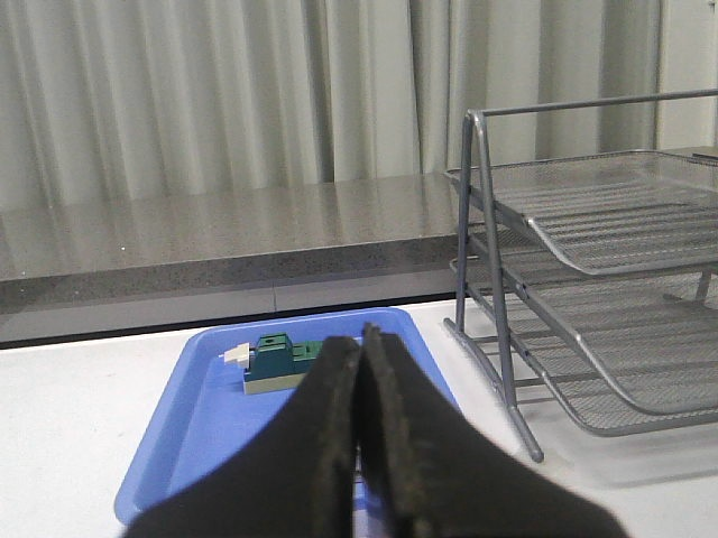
The green block seen at 282,362 sits 54.6 cm from the camera.
The distance between the camera and the blue tray seen at 191,425 comes out to 50.6 cm.
From the lens, the spot at pixel 118,74 is about 113.9 cm away.
